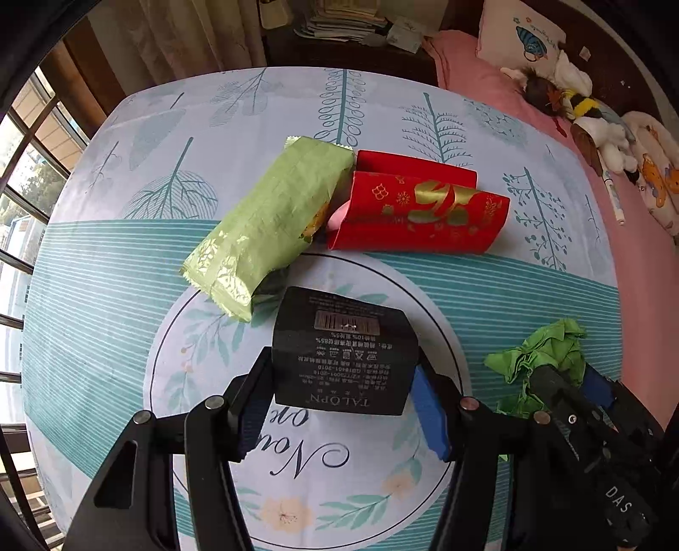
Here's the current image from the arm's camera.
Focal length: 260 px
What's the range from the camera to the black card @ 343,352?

9.6 cm

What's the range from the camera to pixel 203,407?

7.1 cm

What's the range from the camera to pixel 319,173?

13.7 cm

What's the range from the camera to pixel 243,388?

8.3 cm

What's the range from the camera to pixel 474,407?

7.1 cm

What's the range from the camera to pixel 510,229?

16.1 cm

